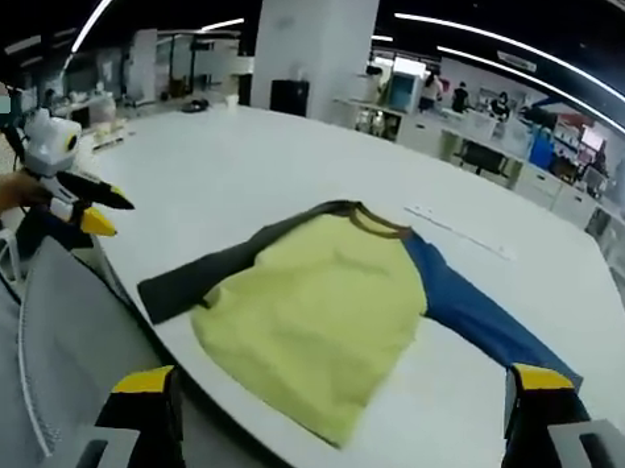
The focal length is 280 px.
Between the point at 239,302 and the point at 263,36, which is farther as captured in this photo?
the point at 263,36

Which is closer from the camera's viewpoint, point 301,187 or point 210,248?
point 210,248

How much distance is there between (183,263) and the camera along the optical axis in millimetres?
416

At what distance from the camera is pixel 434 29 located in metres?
4.612

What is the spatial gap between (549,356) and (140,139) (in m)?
1.476

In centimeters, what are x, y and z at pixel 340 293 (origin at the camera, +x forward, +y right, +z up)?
(39.3, 4.0, -8.5)

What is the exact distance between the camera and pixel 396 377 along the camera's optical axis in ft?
0.933

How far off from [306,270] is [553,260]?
0.658 meters

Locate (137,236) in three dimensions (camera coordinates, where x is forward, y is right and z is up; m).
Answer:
(0.458, -0.335, 0.000)

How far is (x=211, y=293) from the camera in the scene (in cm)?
34.1

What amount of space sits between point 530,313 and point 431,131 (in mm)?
2240

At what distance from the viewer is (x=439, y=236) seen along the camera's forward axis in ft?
1.846

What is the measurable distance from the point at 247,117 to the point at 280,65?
2051 millimetres

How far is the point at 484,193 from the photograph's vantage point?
85.3cm

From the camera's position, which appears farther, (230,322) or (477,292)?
(477,292)

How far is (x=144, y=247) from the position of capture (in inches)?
17.16

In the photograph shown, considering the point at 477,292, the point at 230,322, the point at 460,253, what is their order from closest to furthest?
1. the point at 230,322
2. the point at 477,292
3. the point at 460,253

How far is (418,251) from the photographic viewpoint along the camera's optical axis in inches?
19.38

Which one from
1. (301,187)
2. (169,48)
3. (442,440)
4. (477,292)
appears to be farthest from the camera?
(169,48)

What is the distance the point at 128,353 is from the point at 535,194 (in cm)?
262.9

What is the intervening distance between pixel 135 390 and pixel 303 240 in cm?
42.3

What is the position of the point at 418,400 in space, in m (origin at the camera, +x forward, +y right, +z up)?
(0.258, 0.117, -0.188)

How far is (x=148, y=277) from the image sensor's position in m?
0.378
